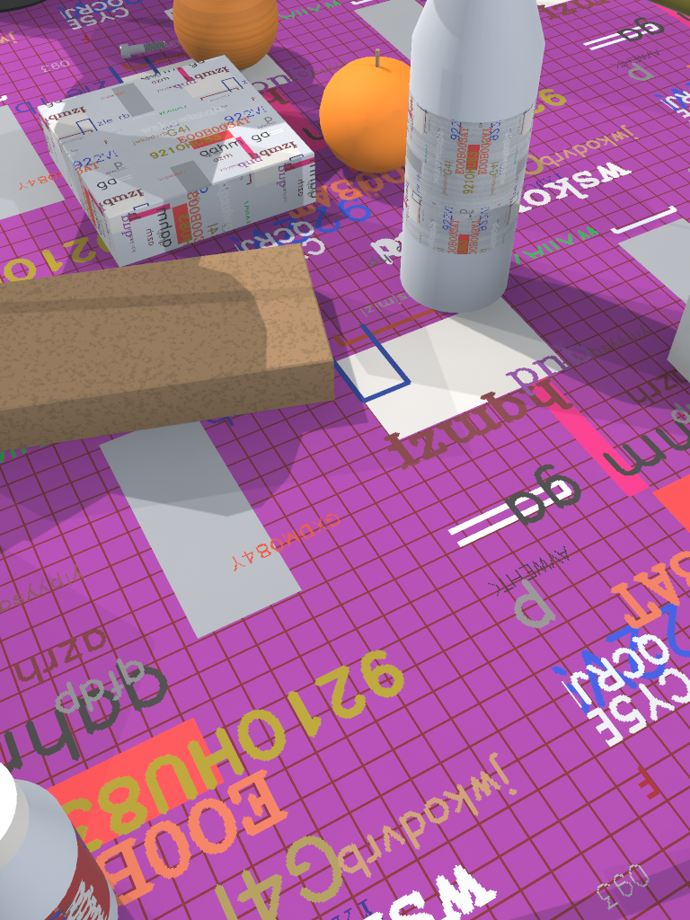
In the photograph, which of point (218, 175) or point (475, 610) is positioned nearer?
point (475, 610)

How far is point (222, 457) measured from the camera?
18.67 inches

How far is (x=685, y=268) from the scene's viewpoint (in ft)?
1.837

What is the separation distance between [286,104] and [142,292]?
0.232 meters

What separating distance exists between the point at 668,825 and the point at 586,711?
5.0cm

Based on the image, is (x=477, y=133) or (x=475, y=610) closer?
(x=475, y=610)

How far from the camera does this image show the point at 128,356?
18.76 inches

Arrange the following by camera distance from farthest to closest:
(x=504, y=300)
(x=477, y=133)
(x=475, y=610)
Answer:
(x=504, y=300), (x=477, y=133), (x=475, y=610)

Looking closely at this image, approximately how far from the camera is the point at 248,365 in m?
0.472

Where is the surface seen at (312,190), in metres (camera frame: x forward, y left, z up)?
(0.592, 0.020, 0.160)

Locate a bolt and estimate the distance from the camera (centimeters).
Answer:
(140, 48), 70.3 centimeters

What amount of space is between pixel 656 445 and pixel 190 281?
246 millimetres

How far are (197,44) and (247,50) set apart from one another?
33 millimetres

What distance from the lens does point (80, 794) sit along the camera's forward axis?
1.219 feet

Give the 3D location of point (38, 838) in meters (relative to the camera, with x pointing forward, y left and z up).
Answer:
(0.273, 0.084, -0.104)

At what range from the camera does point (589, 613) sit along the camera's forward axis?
42.0 cm

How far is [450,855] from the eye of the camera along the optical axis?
35.7 centimetres

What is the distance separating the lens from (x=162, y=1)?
75.9cm
